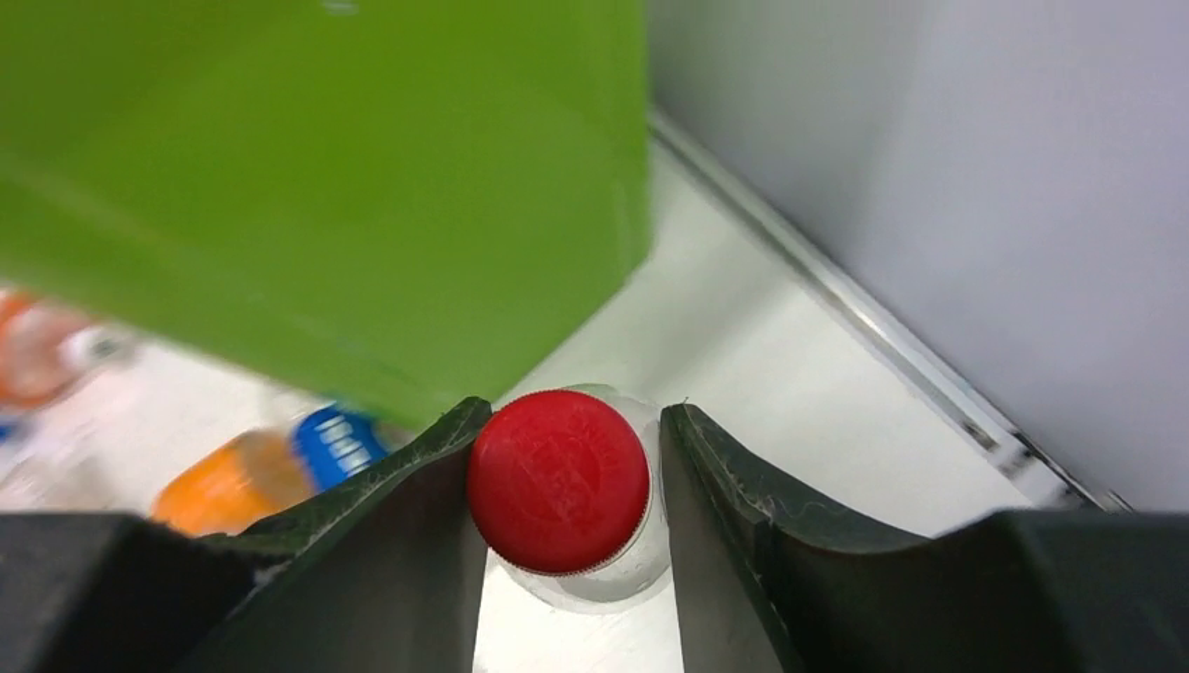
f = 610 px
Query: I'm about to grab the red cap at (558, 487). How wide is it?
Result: 30 millimeters.
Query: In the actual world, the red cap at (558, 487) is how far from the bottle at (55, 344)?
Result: 572 millimeters.
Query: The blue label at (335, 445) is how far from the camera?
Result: 387 millimeters.
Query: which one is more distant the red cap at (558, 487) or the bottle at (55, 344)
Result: The bottle.
